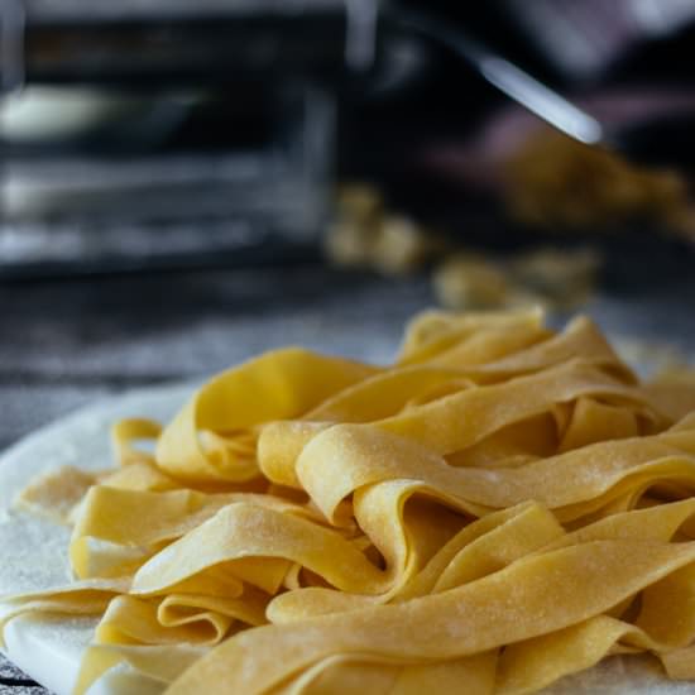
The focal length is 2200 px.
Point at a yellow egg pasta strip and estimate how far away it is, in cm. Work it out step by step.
Location: (248, 408)
Opposite edges: (159, 464), (346, 360)
Span in pixels = √((346 − 159)² + (464 − 360)²) = 214 px
True span ≈ 5.5 cm
Distance = focal length × true span / span in pixels = 2200 × 5.5 / 214 = 56.5 cm
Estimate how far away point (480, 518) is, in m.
0.51
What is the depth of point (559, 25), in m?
0.83
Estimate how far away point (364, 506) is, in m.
0.51
